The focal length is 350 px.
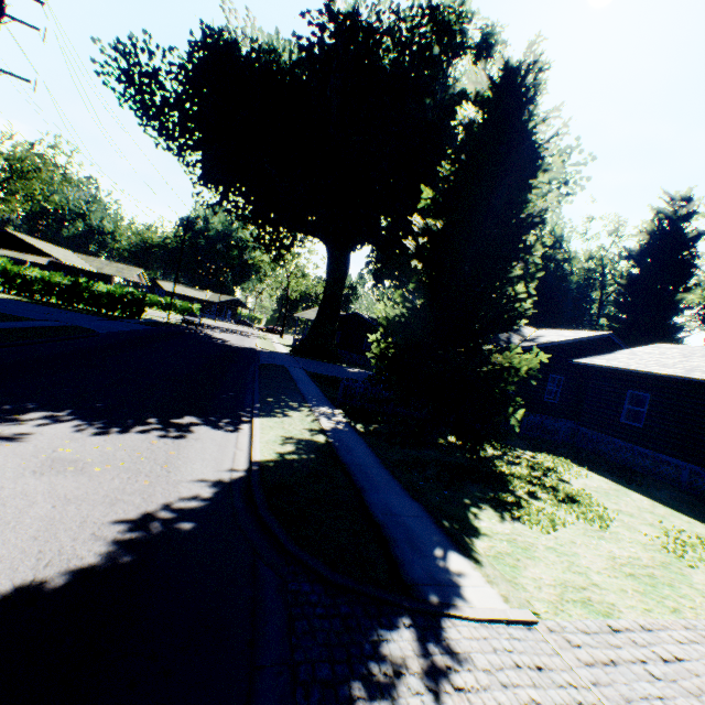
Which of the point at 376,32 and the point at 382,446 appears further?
the point at 376,32

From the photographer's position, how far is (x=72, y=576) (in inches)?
142

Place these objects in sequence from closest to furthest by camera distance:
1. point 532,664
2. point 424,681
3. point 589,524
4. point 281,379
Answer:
point 424,681 → point 532,664 → point 589,524 → point 281,379

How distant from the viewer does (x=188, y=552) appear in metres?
4.34

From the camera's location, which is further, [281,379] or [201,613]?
[281,379]

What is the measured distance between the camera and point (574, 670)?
3875 mm

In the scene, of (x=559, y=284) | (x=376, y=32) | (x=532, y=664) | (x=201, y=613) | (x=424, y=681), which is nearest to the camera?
(x=424, y=681)

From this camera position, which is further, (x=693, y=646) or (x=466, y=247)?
(x=466, y=247)

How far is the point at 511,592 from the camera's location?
16.1 ft

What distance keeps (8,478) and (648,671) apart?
8.63 metres

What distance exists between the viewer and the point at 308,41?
84.7 ft

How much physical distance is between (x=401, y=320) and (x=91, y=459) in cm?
941

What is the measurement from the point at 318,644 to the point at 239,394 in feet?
35.6

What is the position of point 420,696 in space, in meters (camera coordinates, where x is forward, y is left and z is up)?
(3.14, -0.60, -3.07)

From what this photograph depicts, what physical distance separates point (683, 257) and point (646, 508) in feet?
129

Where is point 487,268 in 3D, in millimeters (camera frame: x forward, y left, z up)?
(11141, -4265, 2663)

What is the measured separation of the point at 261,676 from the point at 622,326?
45.3 m

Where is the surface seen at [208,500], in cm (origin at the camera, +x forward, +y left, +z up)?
(564, 230, -237)

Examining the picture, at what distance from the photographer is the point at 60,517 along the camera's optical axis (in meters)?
4.47

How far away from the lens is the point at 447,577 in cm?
488

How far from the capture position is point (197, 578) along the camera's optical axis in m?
3.96

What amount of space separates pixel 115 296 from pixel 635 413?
44601 millimetres

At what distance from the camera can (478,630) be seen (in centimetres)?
407
